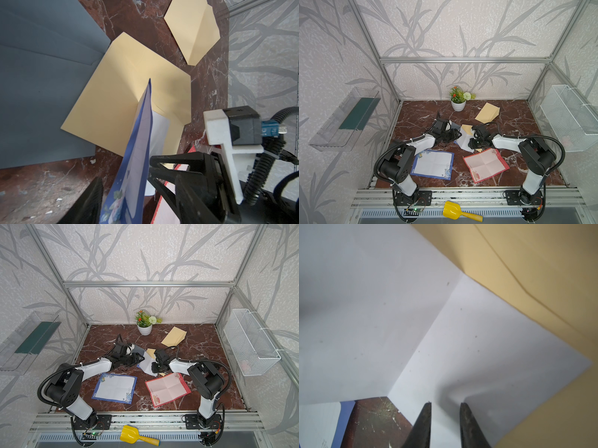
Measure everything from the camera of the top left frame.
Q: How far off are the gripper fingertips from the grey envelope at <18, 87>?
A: 11.7 centimetres
